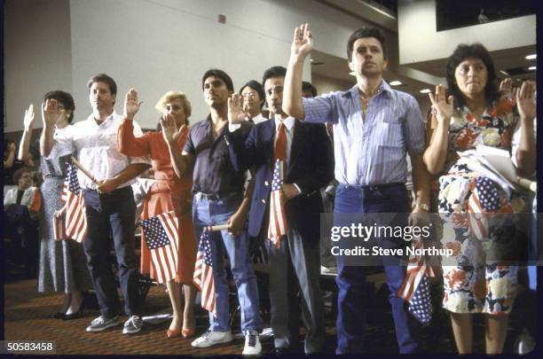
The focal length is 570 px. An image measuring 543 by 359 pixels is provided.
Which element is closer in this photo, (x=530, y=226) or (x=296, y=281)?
(x=530, y=226)

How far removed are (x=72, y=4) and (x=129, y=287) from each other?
7.36ft

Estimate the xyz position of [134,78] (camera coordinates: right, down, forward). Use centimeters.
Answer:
(-111, -82, 465)

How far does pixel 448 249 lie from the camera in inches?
89.5

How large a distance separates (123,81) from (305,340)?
279 centimetres

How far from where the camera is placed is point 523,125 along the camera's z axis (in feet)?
7.22

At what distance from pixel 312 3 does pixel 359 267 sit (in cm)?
244

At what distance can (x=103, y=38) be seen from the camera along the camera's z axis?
14.4 ft

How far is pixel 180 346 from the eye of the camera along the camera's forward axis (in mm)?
3199

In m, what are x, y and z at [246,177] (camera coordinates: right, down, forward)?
(-0.14, -0.01, 3.26)

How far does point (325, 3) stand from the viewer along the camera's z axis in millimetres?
4117

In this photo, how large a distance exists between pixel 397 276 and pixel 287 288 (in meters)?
0.65

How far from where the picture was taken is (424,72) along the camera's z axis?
3359 millimetres

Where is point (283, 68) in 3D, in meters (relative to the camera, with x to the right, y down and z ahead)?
(0.06, -0.56, 2.92)

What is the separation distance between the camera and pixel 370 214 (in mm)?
2400

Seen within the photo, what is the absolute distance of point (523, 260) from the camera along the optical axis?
2.25m

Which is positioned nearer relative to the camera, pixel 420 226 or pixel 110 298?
pixel 420 226

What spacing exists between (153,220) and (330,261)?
111 centimetres

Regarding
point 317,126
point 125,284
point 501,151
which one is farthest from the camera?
point 125,284

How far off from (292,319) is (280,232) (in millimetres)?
441

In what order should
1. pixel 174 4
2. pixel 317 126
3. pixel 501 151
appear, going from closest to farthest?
pixel 501 151, pixel 317 126, pixel 174 4

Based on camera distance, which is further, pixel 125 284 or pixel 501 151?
pixel 125 284

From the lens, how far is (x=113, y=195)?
3.63 meters
